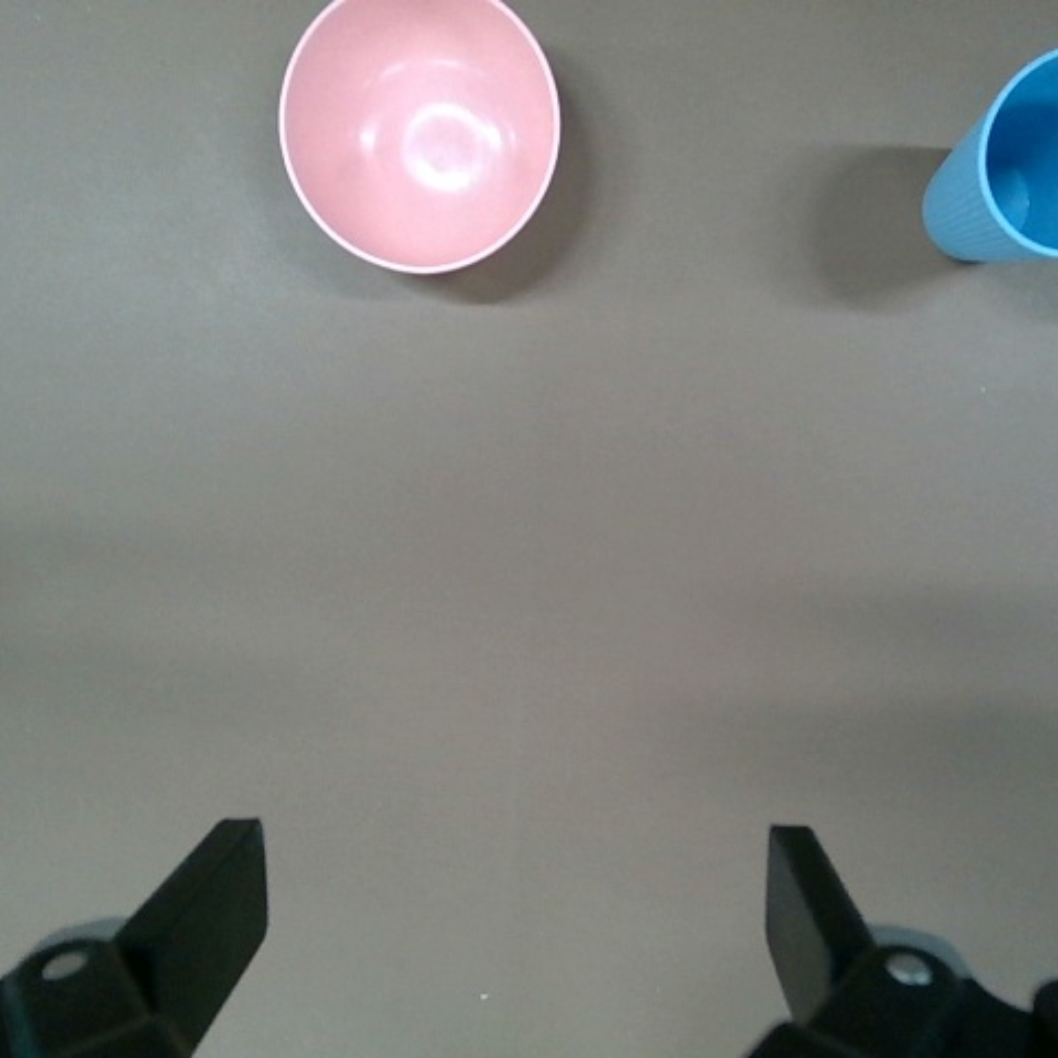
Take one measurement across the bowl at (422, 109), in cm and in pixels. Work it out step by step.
True span ≈ 13.6 cm
Edge pixels: (281, 136), (558, 136)
Span in pixels = 558 - 281 = 277 px
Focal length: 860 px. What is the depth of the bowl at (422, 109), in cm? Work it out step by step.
Depth = focal length · true span / span in pixels = 860 · 13.6 / 277 = 42.2 cm
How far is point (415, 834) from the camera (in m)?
0.523
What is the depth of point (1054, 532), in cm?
47.3
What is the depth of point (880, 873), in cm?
51.2
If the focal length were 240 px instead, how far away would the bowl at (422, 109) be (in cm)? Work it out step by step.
Depth = focal length · true span / span in pixels = 240 · 13.6 / 277 = 11.8 cm
